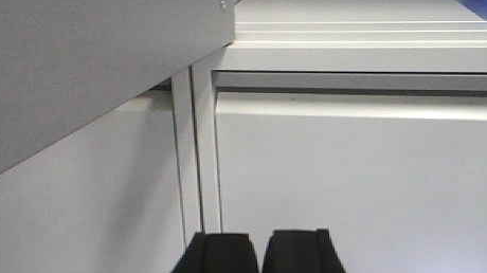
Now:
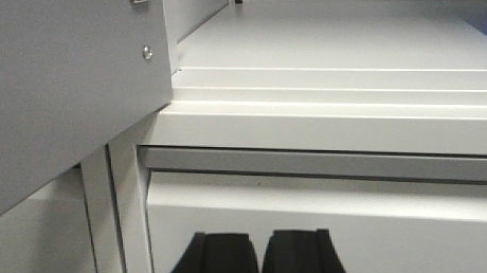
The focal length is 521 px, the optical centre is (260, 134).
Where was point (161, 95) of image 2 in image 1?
[228, 35]
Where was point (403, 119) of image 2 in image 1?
[390, 48]
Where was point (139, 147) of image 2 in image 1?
[212, 72]
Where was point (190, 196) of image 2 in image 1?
[245, 107]
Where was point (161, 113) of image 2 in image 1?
[228, 47]
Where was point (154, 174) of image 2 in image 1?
[220, 93]
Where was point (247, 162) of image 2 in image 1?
[285, 81]
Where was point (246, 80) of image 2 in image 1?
[283, 30]
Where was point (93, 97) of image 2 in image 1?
[198, 26]
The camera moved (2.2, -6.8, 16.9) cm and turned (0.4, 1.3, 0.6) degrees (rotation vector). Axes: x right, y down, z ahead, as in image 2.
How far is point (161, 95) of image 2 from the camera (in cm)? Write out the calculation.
In image 1: (228, 35)
Lens distortion: small
Corrected for the turn = (228, 35) rotated by (-0.4, -1.3, -0.6) degrees = (215, 39)
Parallax in y = 39 - 95 = -56 px
Pixels from centre = 39 - 134 = -95 px
Depth = (focal length · move down - pixels from centre · move ahead) / parallax = (521 · (-6.8) - (-95) · 16.9) / (-56) = (-3542.8 - (-1605.5)) / (-56) = -1937.3 / (-56) = 34.6 cm
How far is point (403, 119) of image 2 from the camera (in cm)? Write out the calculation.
In image 1: (390, 48)
Lens distortion: small
Corrected for the turn = (390, 48) rotated by (-0.4, -1.3, -0.6) degrees = (376, 51)
Parallax in y = 51 - 119 = -68 px
Pixels from centre = 51 - 134 = -83 px
Depth = (focal length · move down - pixels from centre · move ahead) / parallax = (521 · (-6.8) - (-83) · 16.9) / (-68) = (-3542.8 - (-1402.7)) / (-68) = -2140.1 / (-68) = 31.5 cm
